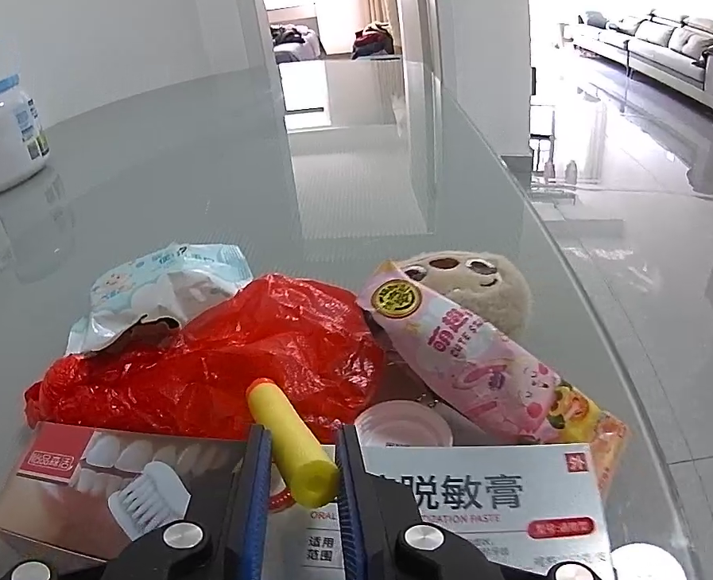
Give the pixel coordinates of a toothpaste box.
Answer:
(465, 500)

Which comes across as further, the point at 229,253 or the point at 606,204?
the point at 606,204

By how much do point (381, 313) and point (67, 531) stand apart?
0.438 ft

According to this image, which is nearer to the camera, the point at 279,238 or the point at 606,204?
the point at 279,238

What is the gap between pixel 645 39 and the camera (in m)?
4.283

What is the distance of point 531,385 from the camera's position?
0.167m

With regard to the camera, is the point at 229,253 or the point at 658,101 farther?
the point at 658,101

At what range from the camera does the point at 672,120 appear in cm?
312.9

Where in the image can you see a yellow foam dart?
[292,453]

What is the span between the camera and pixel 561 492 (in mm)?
127

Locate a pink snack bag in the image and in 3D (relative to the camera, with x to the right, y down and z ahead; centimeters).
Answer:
[488, 368], at (4.8, 2.8, 17.1)

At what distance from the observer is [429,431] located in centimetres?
18.3

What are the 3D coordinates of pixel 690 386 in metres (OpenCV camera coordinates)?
(0.942, 0.239, 1.113)

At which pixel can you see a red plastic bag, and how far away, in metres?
(234, 362), 0.176 metres

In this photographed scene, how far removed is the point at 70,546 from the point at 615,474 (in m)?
0.202

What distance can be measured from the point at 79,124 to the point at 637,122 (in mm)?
3580

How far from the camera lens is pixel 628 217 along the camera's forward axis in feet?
6.164

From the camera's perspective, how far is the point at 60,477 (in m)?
0.139

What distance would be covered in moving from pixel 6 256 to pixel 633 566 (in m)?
0.517

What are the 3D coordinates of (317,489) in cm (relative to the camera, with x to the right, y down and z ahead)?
(-0.8, 4.6, 10.6)

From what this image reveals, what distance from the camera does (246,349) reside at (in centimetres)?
17.8

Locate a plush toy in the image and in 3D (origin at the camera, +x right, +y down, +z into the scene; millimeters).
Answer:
(493, 278), at (60, -5, 210)
